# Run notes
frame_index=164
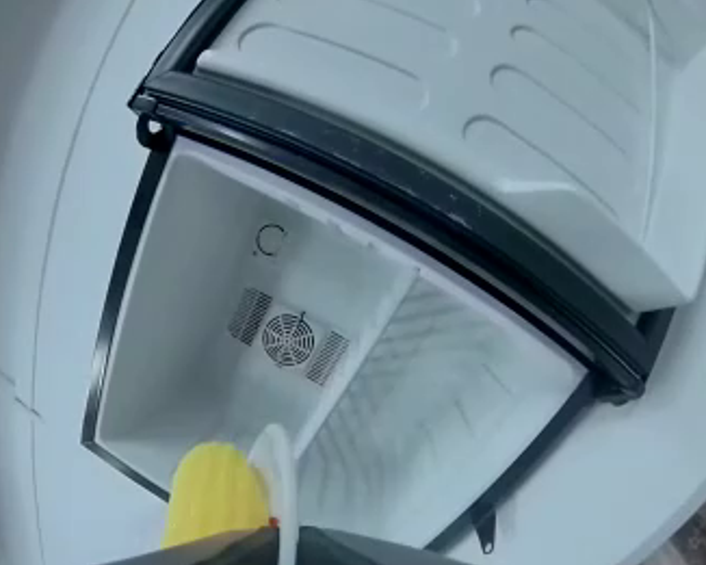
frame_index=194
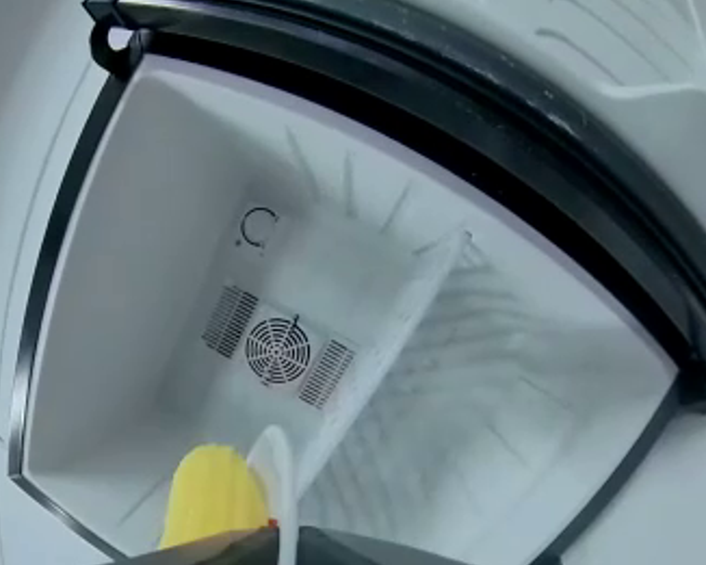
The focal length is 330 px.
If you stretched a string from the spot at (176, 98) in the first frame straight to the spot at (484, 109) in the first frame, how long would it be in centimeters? about 21.6 centimeters
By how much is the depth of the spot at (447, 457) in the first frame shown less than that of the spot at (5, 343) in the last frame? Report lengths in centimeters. 44.9 centimeters
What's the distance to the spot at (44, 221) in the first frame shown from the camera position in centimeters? about 94.2 centimeters
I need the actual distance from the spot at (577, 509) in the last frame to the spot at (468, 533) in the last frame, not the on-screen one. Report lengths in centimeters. about 11.1 centimeters
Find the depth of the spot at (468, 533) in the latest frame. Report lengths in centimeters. about 24.7 centimeters
